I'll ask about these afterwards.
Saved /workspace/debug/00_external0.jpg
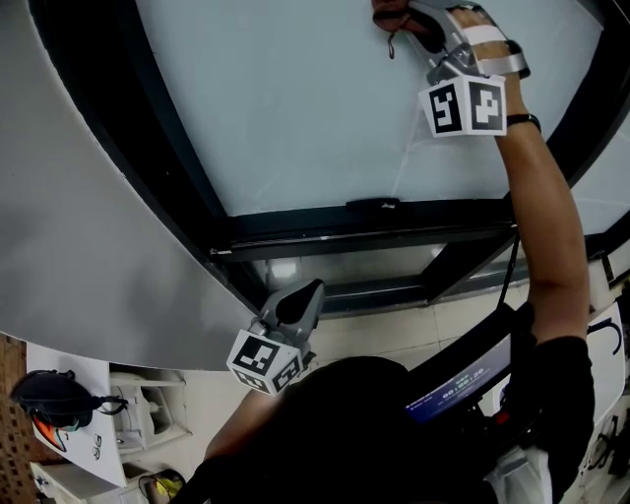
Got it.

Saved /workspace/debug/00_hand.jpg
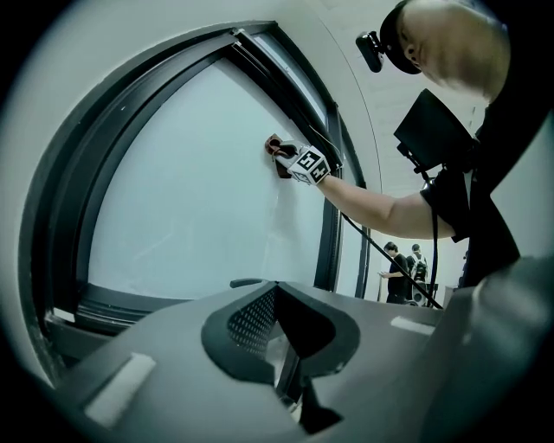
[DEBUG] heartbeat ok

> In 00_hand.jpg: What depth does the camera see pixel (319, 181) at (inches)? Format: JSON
{"value_in": 15.2}
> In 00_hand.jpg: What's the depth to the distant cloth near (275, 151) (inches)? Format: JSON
{"value_in": 15.6}
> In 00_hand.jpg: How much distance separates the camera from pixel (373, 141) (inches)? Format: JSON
{"value_in": 54.4}
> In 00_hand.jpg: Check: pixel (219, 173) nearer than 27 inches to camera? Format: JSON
{"value": true}
